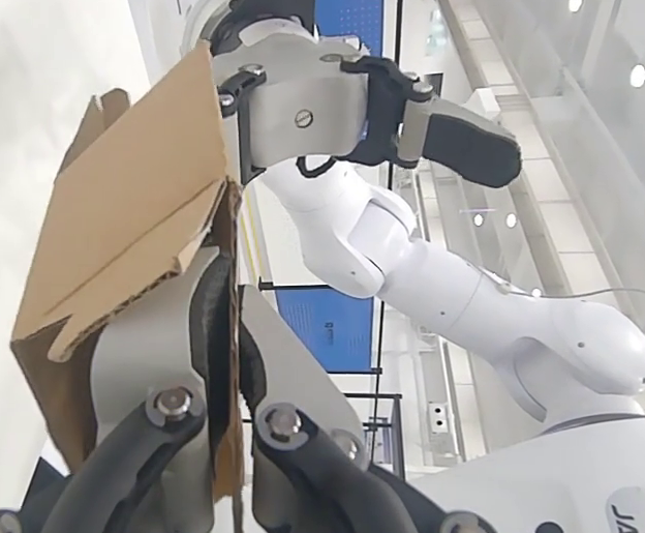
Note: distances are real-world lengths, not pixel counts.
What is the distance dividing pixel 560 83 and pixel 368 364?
3853 mm

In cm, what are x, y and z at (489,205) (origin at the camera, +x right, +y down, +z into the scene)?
(199.8, -73.2, 643.0)

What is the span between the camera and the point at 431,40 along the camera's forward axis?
21.566 ft

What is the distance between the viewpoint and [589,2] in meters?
5.307

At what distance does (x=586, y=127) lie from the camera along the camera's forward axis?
546.5 centimetres

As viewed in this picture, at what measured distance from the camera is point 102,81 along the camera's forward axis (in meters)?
0.498

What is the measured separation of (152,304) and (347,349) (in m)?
4.297

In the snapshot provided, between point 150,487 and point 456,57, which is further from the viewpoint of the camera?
point 456,57

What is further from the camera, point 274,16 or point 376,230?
point 376,230

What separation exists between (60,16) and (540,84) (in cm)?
658.5

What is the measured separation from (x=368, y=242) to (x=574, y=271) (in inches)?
206.62

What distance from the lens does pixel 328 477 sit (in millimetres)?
78

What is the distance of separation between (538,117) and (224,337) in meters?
6.643

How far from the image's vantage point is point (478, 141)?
21.4 centimetres

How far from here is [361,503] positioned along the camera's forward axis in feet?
0.241

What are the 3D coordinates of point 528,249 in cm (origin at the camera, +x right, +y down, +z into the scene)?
(222.8, -17.4, 582.4)

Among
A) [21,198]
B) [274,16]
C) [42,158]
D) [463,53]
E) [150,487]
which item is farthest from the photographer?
[463,53]

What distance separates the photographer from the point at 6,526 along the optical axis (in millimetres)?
62

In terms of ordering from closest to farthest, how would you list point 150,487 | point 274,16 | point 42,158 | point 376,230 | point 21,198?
point 150,487 → point 274,16 → point 21,198 → point 42,158 → point 376,230

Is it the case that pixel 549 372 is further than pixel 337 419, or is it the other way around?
pixel 549 372

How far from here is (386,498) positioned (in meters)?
0.075

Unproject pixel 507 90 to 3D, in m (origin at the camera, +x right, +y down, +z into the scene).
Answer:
(2.153, -2.067, 6.313)

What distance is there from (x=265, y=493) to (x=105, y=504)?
0.030 meters
